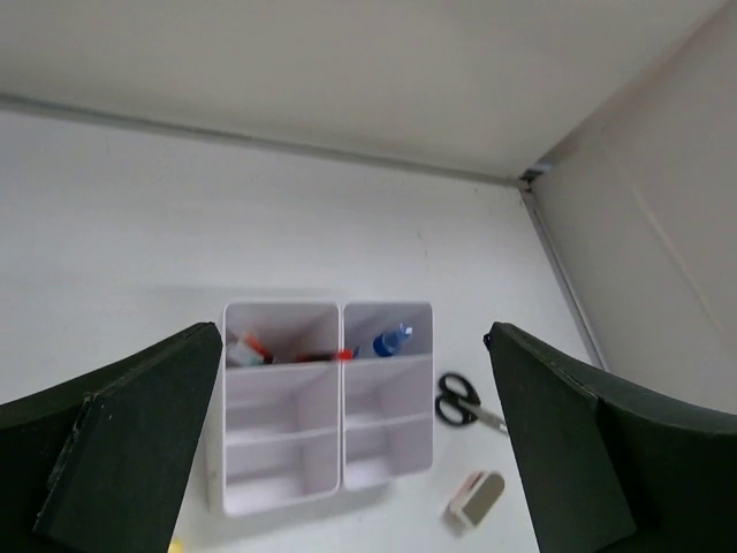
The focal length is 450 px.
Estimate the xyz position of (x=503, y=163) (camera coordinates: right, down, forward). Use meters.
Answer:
(0.235, -0.213, 0.799)

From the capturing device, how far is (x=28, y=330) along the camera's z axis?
0.382 metres

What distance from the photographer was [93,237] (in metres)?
0.443

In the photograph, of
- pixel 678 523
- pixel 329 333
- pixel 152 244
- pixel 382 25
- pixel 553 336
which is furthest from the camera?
pixel 553 336

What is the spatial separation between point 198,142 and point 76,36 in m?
0.155

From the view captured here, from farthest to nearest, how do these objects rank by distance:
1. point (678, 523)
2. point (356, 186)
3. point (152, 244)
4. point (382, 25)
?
point (356, 186) > point (382, 25) > point (152, 244) > point (678, 523)

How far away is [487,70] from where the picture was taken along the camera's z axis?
1.936 feet

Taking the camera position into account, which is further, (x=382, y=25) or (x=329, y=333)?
(x=382, y=25)

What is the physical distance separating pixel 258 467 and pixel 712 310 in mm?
642

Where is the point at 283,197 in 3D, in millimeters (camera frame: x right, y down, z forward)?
(-112, -109, 575)

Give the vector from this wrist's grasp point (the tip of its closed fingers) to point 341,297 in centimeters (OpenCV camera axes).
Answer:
(-3.1, 0.2, 39.6)

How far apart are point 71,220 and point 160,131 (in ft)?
0.524

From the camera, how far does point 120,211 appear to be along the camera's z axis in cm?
46.8

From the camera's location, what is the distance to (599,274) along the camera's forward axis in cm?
77.8

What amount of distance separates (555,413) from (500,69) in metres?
0.598

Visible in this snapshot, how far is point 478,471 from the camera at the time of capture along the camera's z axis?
517 mm

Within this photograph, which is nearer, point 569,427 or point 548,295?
point 569,427

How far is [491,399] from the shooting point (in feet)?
1.898

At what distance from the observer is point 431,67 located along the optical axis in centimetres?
56.6

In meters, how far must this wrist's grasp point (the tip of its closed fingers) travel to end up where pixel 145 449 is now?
0.070

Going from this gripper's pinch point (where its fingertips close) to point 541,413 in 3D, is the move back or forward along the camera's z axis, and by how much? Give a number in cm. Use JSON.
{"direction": "back", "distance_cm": 4.3}

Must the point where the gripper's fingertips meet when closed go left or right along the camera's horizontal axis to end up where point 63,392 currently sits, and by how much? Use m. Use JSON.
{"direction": "left", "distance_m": 0.055}

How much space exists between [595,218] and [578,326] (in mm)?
201

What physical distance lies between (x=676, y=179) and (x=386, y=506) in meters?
0.631

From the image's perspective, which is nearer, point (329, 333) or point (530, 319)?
point (329, 333)

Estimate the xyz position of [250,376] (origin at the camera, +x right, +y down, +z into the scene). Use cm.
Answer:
(-9.4, 7.2, 34.8)

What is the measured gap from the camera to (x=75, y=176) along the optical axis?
1.520ft
